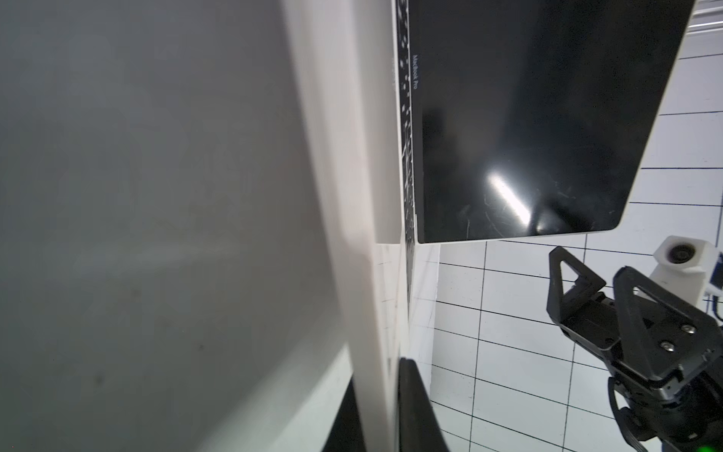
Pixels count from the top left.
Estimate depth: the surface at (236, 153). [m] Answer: Around 0.065 m.
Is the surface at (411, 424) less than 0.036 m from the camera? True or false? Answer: false
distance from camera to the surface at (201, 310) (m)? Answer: 0.062 m.
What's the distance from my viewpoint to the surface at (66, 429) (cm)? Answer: It's roughly 4.3 cm from the lens.
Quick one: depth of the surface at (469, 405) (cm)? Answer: 55.2 cm from the camera.
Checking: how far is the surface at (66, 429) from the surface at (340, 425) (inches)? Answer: Around 2.0 in, point to point.
